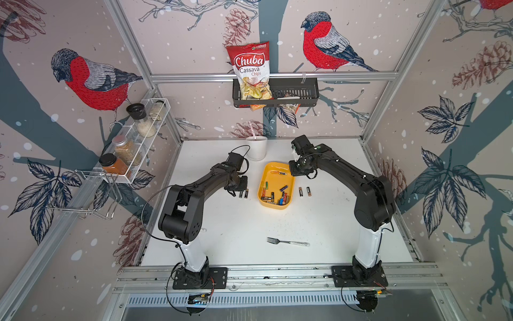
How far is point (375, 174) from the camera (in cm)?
108.3
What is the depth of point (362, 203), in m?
0.51
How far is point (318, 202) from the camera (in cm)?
96.8
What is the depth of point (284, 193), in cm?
97.3
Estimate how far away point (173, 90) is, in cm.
102.8
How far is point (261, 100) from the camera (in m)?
0.89
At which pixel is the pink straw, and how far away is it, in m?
(253, 132), 1.100 m
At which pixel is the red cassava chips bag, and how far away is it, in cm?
(253, 75), 86.0 cm
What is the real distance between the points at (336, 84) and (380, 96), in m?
0.26
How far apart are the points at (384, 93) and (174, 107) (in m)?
1.15
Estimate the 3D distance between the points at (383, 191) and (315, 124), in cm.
74.8
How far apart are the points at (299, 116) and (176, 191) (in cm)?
88.6
